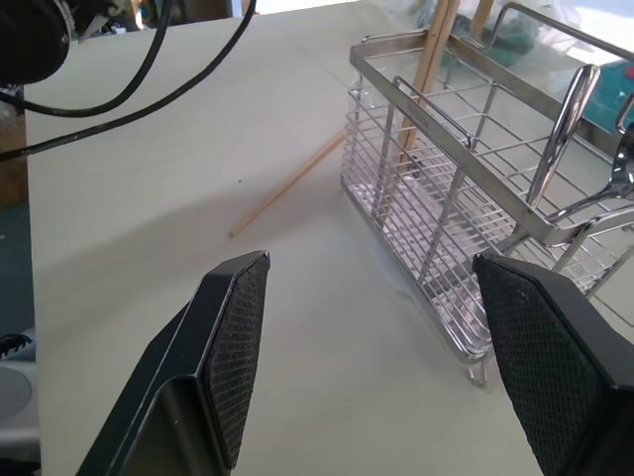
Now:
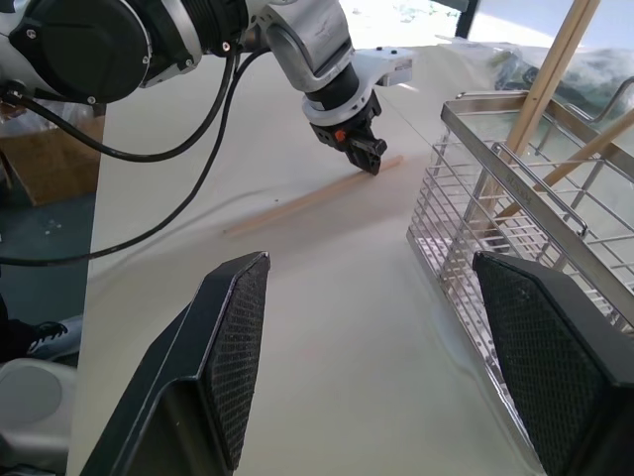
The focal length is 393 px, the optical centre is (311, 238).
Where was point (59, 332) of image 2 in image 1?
[23, 343]
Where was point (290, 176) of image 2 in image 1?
[225, 143]
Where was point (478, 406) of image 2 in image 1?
[417, 321]
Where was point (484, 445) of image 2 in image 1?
[423, 353]
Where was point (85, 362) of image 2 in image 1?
[42, 344]
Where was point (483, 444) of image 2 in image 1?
[422, 352]
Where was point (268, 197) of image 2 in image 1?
[206, 166]
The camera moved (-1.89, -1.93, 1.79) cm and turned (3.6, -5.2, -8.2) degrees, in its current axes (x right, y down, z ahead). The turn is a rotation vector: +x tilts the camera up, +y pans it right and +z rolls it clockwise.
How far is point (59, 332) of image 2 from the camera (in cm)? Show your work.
In image 1: (23, 343)
Lens distortion: small
With the camera's turn undone = (23, 343) rotated by (-3.6, 5.2, 8.2) degrees = (58, 324)
Disparity in y = 324 − 332 = -8 px, too small to triangulate
Depth ≈ 89.8 cm
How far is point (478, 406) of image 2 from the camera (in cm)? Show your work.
In image 1: (417, 321)
Lens distortion: small
With the camera's turn undone = (417, 321) rotated by (-3.6, 5.2, 8.2) degrees = (443, 368)
Disparity in y = 368 − 406 = -38 px
Pixels from centre = 368 − 238 = 130 px
Depth = (focal length × move down − pixels from centre × move ahead) ÷ disparity = (393 × (-1.93) − 130 × 1.79) ÷ (-38) = (-758.49 − 232.7) ÷ (-38) = -991.19 ÷ (-38) = 26.1 cm
